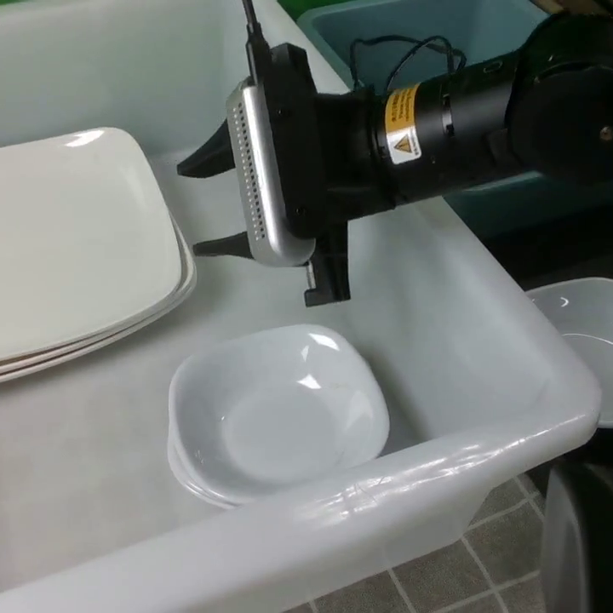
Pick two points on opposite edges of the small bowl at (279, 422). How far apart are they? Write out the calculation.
True span ≈ 13.3 cm
Edge pixels: (169, 445), (373, 375)
Apparent span = √((373 − 169)² + (445 − 375)²) = 216 px
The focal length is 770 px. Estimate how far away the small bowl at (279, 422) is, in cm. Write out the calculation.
Distance = focal length × true span ÷ apparent span = 770 × 13.3 ÷ 216 = 47.4 cm
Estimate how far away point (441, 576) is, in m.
0.436
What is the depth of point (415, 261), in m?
0.456
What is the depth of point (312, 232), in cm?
35.4
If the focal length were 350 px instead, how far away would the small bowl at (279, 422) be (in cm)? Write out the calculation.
Distance = focal length × true span ÷ apparent span = 350 × 13.3 ÷ 216 = 21.6 cm
